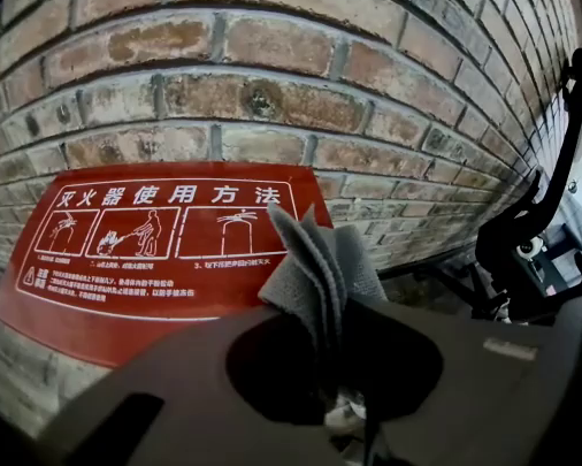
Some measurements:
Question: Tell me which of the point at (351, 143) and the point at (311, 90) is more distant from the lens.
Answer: point at (351, 143)

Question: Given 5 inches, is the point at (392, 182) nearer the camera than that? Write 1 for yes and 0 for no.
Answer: 0

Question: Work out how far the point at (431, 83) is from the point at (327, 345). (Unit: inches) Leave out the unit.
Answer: 12.5

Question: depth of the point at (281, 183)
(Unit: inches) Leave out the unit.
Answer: 7.1

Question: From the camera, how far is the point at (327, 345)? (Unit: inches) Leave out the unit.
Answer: 3.5

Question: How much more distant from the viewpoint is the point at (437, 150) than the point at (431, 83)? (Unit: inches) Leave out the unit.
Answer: 3.6

